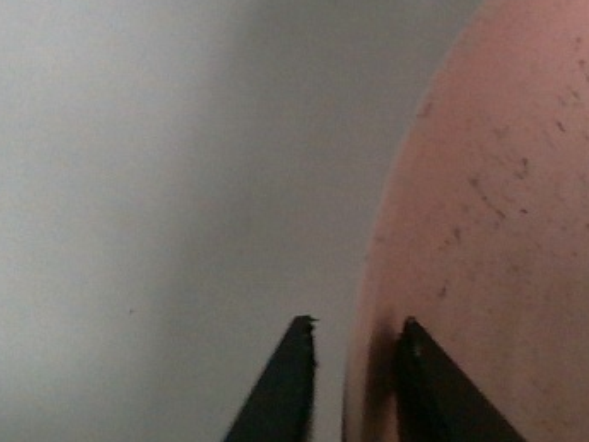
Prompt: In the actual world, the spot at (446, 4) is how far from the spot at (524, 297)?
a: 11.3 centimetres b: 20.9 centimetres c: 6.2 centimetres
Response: c

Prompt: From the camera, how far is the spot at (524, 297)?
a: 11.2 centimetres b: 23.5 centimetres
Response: a

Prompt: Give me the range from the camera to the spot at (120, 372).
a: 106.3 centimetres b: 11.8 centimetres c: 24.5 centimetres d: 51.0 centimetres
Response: b

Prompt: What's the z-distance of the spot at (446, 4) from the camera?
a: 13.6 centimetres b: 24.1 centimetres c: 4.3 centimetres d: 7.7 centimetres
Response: a

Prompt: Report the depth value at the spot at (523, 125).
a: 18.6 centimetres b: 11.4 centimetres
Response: b

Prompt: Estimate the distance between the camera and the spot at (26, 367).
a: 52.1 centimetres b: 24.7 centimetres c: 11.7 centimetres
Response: c

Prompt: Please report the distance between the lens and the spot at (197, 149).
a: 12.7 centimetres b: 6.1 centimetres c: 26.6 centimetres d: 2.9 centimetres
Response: a

